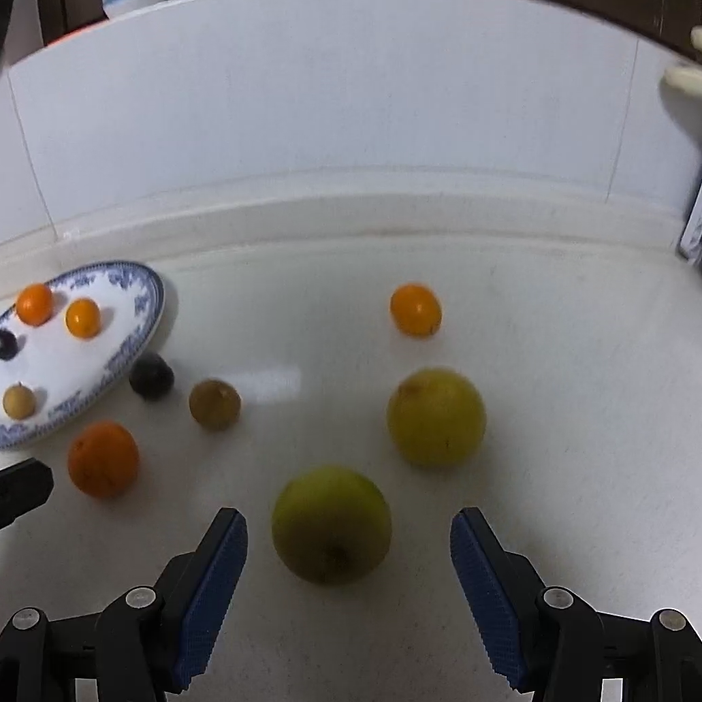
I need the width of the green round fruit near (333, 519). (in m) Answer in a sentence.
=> To grasp the green round fruit near (333, 519), the gripper must open about 0.046 meters.
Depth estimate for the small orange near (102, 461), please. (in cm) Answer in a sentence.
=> From the lens, the small orange near (102, 461) is about 18.2 centimeters away.
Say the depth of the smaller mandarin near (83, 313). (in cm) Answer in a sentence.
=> From the lens, the smaller mandarin near (83, 313) is about 27.5 centimeters away.
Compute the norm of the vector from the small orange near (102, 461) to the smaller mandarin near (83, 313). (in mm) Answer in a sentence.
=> The vector from the small orange near (102, 461) to the smaller mandarin near (83, 313) has a length of 159 millimeters.
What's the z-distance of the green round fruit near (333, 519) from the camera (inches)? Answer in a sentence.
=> From the viewpoint of this photo, the green round fruit near (333, 519) is 5.8 inches away.
